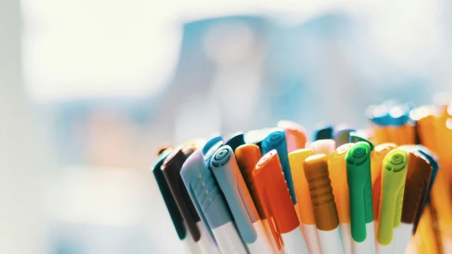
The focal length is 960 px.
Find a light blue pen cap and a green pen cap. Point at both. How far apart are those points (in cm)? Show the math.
Light blue pen cap: at (235, 191), depth ~ 37.0 cm
Green pen cap: at (359, 189), depth ~ 37.0 cm
Gap across the image ~ 4.8 cm
Depth gap = 37.0 - 37.0 = 0.0 cm
Distance = sqrt(gap across the image**2 + depth gap**2) = sqrt(4.8**2 + 0.0**2) = 4.8 cm
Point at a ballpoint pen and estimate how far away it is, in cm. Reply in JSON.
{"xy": [225, 235], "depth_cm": 37.2}
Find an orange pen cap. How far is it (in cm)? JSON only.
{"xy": [275, 196], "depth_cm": 36.6}
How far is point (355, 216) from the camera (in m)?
0.37
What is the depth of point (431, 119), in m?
0.45
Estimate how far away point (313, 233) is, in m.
0.38
